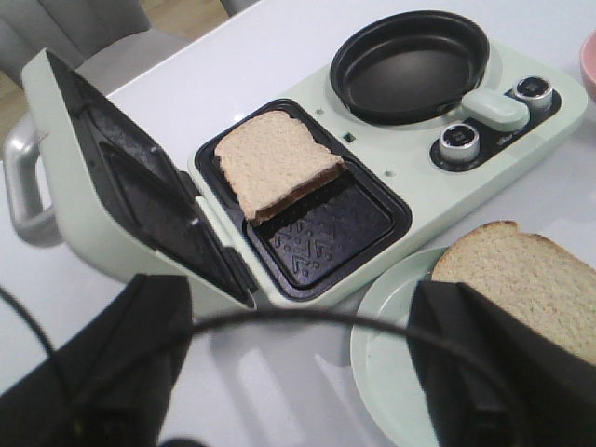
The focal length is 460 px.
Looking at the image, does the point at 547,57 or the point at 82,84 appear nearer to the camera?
the point at 82,84

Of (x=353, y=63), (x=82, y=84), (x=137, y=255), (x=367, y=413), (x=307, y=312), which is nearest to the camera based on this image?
(x=307, y=312)

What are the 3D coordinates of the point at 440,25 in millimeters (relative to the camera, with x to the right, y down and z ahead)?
(160, -200, 518)

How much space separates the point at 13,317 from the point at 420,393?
46.9 cm

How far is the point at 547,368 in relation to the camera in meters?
0.072

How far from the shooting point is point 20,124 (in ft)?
1.125

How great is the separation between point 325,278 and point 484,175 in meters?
0.165

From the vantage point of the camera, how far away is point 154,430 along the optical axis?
0.088 m

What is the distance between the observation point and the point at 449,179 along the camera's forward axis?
405 millimetres

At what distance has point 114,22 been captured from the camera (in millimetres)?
1506

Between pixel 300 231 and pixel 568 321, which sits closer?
pixel 568 321

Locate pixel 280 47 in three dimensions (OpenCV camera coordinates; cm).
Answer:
(-2.8, -24.0, 71.0)

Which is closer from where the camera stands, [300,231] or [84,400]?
[84,400]

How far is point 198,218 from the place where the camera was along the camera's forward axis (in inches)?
15.72

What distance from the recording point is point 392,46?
0.541 m

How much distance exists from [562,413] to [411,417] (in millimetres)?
314

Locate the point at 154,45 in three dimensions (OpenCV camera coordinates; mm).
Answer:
(-463, -505, 1472)

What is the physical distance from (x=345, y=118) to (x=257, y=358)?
10.15 inches

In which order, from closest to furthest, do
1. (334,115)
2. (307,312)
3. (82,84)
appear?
1. (307,312)
2. (82,84)
3. (334,115)

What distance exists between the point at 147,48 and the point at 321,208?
1256 mm

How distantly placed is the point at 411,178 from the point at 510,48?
194 millimetres

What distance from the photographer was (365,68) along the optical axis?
53.2cm

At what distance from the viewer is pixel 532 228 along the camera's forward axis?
16.54 inches
